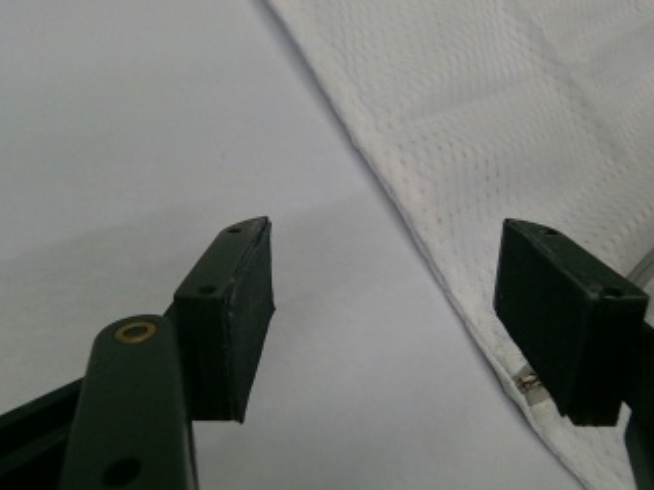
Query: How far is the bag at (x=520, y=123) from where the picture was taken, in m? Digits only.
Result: 0.215
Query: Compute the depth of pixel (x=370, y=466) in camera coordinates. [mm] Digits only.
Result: 137
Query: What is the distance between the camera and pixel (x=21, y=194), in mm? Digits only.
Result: 137
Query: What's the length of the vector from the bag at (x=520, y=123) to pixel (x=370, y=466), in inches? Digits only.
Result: 6.8
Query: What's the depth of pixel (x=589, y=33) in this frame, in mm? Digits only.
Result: 266
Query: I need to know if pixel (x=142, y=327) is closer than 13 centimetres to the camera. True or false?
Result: true
